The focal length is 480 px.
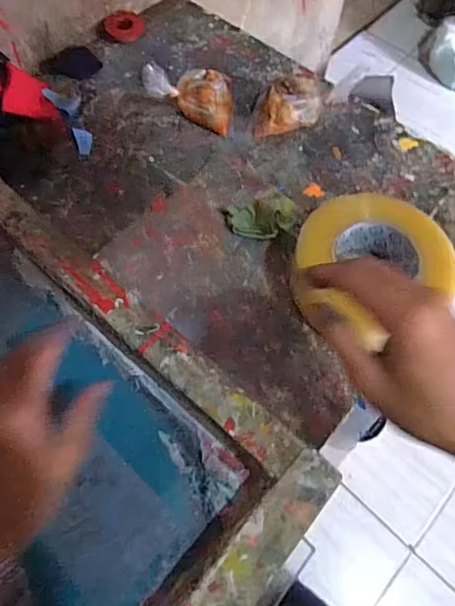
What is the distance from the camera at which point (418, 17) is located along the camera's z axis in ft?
5.01

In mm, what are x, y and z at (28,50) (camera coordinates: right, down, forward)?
(-251, -318, 575)

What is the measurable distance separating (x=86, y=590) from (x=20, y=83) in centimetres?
52.5

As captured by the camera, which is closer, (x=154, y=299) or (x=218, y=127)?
(x=154, y=299)

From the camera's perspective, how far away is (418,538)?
3.289 feet

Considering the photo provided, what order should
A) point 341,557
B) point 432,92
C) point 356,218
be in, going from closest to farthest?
point 356,218 → point 341,557 → point 432,92

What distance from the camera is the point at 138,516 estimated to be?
408 millimetres

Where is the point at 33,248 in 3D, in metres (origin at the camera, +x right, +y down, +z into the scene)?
(-0.189, -0.053, 0.462)

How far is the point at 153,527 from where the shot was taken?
1.330 ft

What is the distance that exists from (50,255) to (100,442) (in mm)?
178

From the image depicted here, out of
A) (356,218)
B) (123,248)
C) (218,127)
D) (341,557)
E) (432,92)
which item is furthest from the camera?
(432,92)

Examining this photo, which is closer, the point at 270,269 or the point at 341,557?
the point at 270,269

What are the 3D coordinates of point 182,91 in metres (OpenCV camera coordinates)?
(-0.054, -0.254, 0.558)

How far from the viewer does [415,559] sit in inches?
39.35

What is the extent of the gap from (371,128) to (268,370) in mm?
322

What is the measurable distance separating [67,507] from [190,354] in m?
0.15

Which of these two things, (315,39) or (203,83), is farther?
(315,39)

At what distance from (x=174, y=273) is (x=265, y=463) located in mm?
208

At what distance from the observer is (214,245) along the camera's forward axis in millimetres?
514

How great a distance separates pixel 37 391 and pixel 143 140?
35.1 centimetres

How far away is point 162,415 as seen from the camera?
1.442ft

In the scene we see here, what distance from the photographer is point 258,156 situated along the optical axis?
22.01 inches

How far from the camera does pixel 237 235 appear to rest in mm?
516
